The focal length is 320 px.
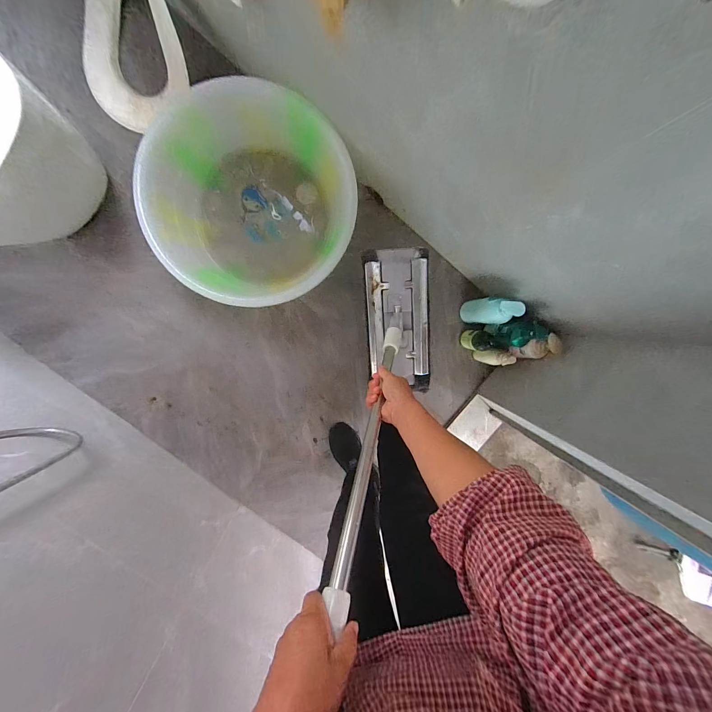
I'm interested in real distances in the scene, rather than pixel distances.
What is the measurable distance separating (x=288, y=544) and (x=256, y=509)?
157 mm

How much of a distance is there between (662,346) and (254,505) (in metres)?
1.126

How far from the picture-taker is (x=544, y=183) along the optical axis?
48.1cm

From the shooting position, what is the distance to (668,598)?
1.137 meters

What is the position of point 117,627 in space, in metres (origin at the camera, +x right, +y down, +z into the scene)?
(-0.414, 0.470, 0.548)

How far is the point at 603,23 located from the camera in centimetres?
27.3

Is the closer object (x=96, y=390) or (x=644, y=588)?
(x=96, y=390)

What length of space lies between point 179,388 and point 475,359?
3.138ft

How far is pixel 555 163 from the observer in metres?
0.435

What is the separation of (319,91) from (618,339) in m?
0.808

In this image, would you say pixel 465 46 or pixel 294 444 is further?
pixel 294 444

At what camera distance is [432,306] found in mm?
1035

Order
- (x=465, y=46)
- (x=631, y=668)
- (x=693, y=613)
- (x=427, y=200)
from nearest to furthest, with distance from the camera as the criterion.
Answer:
1. (x=631, y=668)
2. (x=465, y=46)
3. (x=427, y=200)
4. (x=693, y=613)

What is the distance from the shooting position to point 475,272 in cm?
89.5

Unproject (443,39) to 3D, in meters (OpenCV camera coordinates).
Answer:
(0.109, -0.393, 0.392)

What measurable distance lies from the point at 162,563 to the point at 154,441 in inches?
16.47

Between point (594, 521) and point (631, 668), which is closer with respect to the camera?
point (631, 668)

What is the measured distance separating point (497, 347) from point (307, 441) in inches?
25.88

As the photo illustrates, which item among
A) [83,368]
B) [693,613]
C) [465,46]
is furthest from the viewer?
[693,613]

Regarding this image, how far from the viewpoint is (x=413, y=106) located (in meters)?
0.534

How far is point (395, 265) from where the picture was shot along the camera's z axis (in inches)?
29.11

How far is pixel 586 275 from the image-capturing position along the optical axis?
0.591 meters

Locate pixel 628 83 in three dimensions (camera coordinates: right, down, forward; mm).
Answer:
(252, -251, 291)
